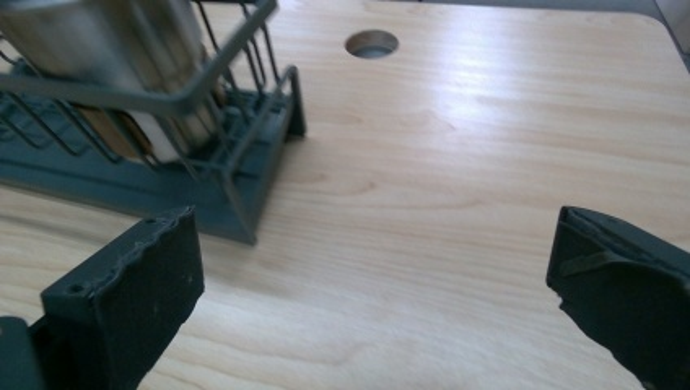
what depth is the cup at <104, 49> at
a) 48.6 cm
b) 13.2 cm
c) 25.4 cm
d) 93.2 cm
b) 13.2 cm
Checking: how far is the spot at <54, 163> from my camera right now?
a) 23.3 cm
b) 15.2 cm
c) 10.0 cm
a) 23.3 cm
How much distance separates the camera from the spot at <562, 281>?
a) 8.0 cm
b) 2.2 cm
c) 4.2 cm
a) 8.0 cm
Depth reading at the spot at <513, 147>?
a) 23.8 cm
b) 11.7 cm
a) 23.8 cm
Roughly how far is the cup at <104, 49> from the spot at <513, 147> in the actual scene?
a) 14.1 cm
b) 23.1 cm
b) 23.1 cm
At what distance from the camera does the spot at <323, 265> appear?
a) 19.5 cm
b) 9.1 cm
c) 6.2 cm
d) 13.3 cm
a) 19.5 cm
